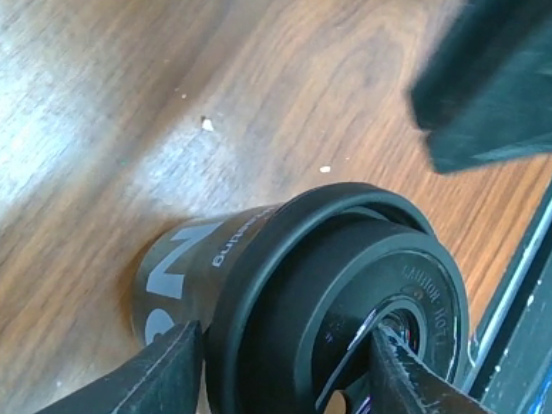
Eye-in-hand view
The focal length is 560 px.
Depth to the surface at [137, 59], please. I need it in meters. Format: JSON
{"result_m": 0.21}
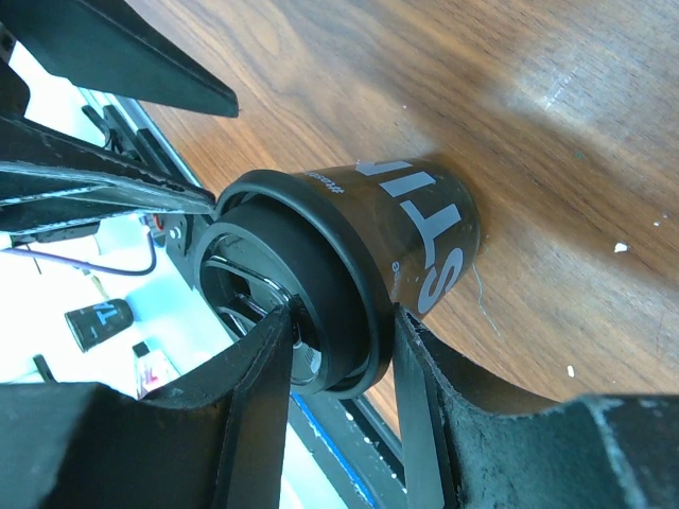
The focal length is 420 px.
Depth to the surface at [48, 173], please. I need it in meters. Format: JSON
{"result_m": 0.12}
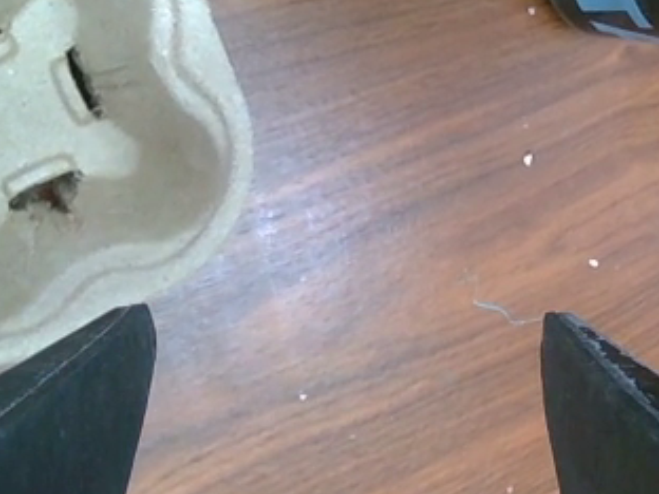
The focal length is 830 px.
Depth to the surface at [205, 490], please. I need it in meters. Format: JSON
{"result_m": 0.32}
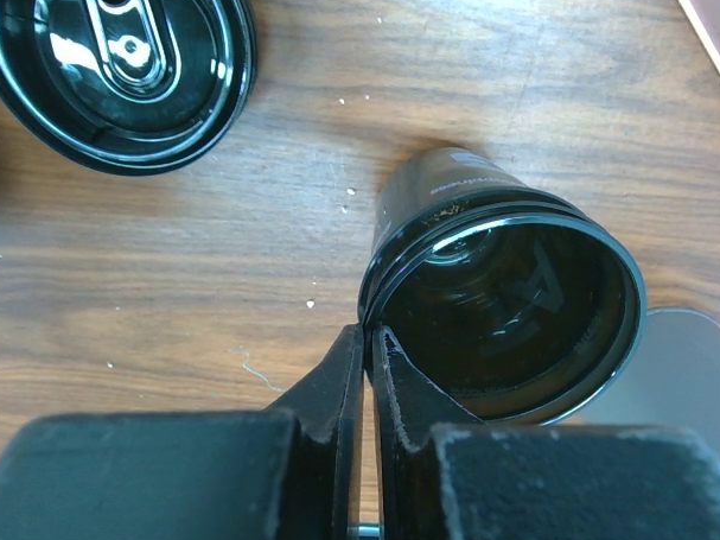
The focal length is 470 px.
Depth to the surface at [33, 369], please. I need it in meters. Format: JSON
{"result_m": 0.30}
